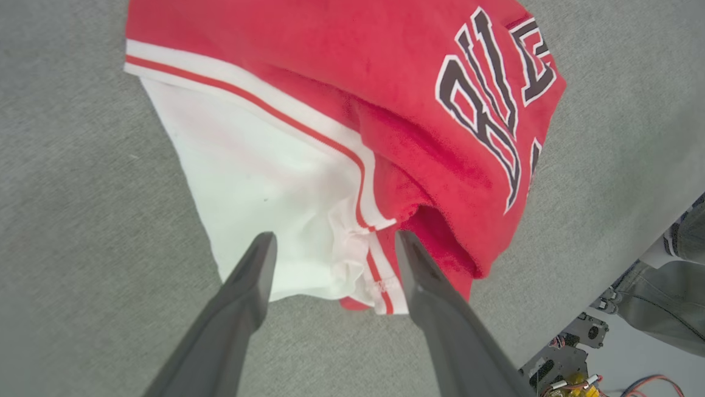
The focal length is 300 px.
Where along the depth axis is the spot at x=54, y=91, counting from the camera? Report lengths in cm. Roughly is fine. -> 15
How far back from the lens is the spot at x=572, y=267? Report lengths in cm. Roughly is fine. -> 25
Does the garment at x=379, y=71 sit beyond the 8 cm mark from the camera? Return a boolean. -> True
